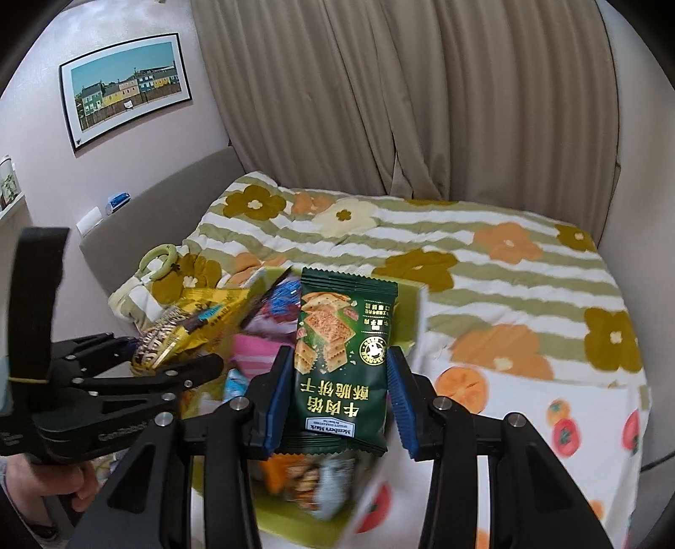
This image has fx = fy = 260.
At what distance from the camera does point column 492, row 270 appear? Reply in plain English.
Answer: Somewhere near 0.707 meters.
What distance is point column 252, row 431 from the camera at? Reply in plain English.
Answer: Roughly 0.063 meters from the viewpoint.
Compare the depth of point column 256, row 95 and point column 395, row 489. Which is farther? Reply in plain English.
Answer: Point column 256, row 95 lies farther out.
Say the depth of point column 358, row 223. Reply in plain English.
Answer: Looks like 1.008 meters.
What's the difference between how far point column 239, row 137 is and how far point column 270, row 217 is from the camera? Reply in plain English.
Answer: It's 0.184 meters deeper.
